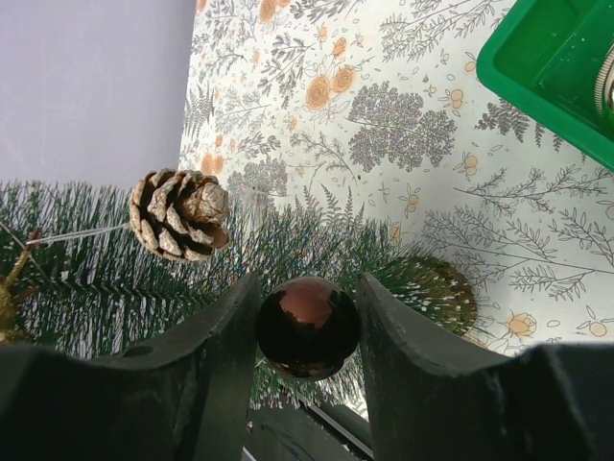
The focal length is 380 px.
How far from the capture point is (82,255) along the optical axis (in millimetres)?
171

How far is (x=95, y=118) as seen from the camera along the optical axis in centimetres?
69.3

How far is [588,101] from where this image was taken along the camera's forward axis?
248 millimetres

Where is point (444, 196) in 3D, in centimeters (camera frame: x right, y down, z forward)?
(11.6, -3.3, 32.6)

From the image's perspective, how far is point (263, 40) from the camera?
529 mm

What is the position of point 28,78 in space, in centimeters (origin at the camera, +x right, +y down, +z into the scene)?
(-47.0, -26.0, 61.8)

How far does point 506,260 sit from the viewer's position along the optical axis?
28.8 cm

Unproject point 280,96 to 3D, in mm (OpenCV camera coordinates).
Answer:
(-40, -183, 497)

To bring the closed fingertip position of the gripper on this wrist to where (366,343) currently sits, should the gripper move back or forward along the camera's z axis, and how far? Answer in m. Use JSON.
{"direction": "back", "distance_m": 0.070}

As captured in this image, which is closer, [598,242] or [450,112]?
[598,242]

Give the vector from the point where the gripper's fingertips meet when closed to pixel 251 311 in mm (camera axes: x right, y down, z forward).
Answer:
(-14, 1, -49)

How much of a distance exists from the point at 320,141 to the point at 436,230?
0.596ft

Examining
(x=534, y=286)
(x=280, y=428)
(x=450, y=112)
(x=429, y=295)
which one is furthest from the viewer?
(x=280, y=428)

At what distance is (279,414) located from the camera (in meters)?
0.486

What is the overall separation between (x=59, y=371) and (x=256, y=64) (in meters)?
0.571

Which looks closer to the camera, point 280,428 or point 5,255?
point 5,255

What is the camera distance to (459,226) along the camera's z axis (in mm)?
316

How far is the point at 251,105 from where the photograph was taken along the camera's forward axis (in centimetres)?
54.7

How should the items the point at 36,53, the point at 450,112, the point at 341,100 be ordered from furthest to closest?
1. the point at 36,53
2. the point at 341,100
3. the point at 450,112

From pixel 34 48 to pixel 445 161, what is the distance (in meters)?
0.688

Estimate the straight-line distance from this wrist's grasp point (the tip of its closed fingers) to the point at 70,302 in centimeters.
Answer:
11.2

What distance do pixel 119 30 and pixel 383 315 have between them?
2.635 ft

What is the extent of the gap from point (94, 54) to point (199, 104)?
209 millimetres

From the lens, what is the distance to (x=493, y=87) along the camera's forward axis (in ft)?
0.778

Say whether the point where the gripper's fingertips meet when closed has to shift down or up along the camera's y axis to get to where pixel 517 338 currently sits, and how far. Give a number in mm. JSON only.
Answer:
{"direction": "down", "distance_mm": 59}

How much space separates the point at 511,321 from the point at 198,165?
0.558 meters

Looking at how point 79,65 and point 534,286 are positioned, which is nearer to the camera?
point 534,286
